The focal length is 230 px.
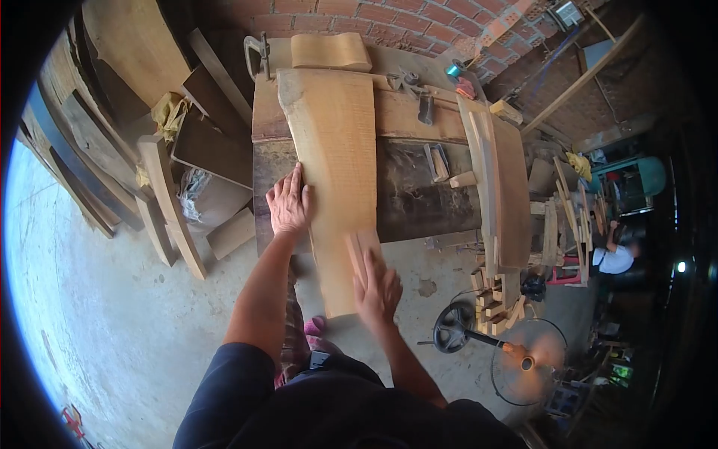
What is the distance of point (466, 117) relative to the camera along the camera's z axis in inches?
25.84

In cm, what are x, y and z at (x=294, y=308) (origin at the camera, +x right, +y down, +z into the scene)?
(-24.0, 30.5, 79.3)

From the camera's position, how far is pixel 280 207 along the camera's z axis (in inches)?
17.78

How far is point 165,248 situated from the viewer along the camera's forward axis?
79.5 cm

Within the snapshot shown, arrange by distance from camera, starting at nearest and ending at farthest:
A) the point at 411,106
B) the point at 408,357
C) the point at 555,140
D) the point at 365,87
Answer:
the point at 408,357
the point at 365,87
the point at 411,106
the point at 555,140

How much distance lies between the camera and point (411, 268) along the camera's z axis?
136.0cm

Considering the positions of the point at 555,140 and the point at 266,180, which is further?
the point at 555,140

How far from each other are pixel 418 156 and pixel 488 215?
0.870ft

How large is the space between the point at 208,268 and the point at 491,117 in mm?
1417

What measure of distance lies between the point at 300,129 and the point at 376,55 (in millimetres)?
439

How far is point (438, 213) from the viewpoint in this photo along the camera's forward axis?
1.998 feet

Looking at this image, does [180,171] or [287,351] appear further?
[180,171]

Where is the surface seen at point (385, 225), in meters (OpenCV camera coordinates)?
(0.063, -0.001, 0.561)

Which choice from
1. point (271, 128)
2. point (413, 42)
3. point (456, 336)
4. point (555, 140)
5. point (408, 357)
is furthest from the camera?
point (555, 140)

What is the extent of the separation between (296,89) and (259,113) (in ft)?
0.360

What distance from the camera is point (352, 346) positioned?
121.2cm

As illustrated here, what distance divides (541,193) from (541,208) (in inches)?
14.26

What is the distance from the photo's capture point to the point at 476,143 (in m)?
0.649

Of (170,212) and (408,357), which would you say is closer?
(408,357)

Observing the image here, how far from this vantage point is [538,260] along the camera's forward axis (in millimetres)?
1278

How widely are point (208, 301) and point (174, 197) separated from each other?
26.25 inches

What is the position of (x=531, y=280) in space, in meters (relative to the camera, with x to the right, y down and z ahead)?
(1.556, 0.499, 1.612)

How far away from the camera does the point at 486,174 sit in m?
0.584
